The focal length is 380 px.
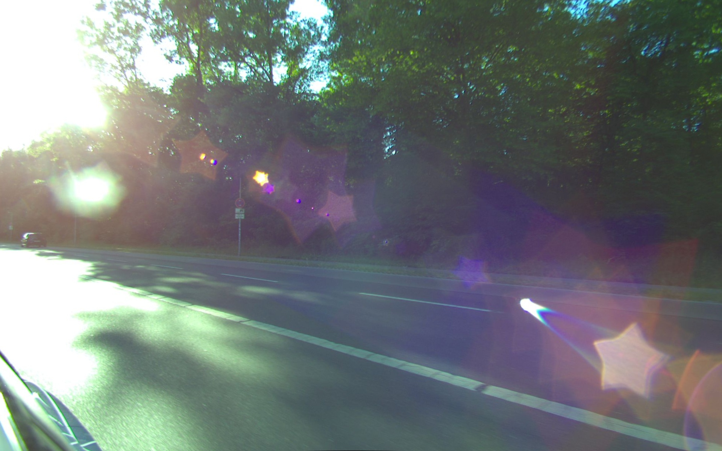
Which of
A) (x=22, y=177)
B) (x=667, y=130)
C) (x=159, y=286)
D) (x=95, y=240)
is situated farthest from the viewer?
(x=22, y=177)

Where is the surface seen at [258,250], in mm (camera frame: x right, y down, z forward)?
(-6578, 1702, 25551)

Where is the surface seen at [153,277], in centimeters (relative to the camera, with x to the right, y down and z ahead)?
(-648, 168, 1206)

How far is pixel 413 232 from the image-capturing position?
1840 centimetres

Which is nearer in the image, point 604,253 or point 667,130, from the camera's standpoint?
point 667,130

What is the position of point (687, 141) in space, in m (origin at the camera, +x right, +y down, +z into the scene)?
(12.66, -3.08, 14.32)

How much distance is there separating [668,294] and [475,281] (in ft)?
13.1

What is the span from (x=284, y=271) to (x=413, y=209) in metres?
8.53

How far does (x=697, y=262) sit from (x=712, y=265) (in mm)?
745

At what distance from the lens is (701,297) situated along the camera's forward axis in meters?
7.28

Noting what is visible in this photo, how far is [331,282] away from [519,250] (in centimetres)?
1340

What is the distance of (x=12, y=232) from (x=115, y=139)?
43801 mm

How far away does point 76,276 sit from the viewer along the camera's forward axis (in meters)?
13.2

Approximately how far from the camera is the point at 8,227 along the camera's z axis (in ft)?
227

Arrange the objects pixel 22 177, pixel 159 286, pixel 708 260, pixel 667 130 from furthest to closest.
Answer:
1. pixel 22 177
2. pixel 667 130
3. pixel 708 260
4. pixel 159 286

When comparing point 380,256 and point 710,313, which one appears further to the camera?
point 380,256

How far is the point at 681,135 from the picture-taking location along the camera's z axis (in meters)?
15.1

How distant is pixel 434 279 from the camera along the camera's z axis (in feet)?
34.5

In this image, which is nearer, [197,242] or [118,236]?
[197,242]

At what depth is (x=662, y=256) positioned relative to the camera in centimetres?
1476

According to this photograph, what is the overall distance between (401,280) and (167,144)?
1745 inches

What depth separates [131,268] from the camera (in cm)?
1540

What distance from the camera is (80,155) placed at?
4375 centimetres
